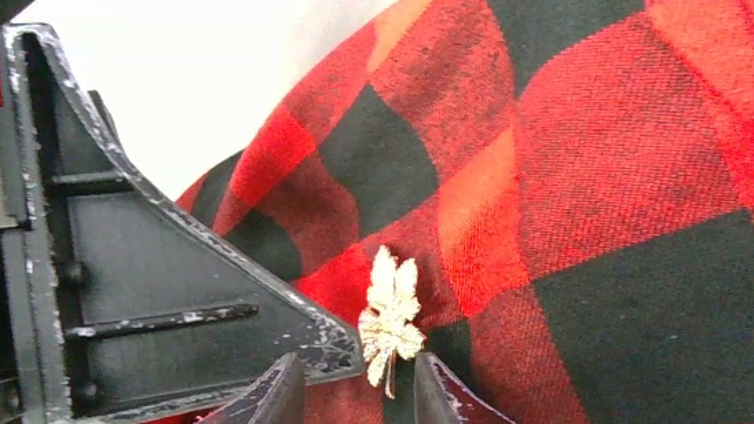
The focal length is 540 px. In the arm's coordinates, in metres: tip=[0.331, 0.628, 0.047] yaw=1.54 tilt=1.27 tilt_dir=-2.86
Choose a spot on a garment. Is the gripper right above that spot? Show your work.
Garment: at (573, 131)
Going straight down, the gripper lands at: (385, 364)
Offset right in the picture ≈ 0.072 m
Offset up in the picture ≈ 0.033 m
Picture right, in the arm's axes = (cos(yaw), sin(yaw)) = (cos(1.54), sin(1.54)) = (0.031, 1.000)
Picture up, in the arm's axes = (-sin(yaw), cos(yaw)) = (-1.000, 0.031)
Move = offset right × picture right + offset up × picture up = 0.072 × (0.031, 1.000) + 0.033 × (-1.000, 0.031) = (-0.031, 0.073) m
Target = tip + move = (0.331, 0.628) + (-0.031, 0.073) = (0.300, 0.701) m
Length of the move = √((-0.031)² + 0.073²) = 0.079 m
Lined up (within 0.02 m)? 0.079 ≥ 0.02, so no
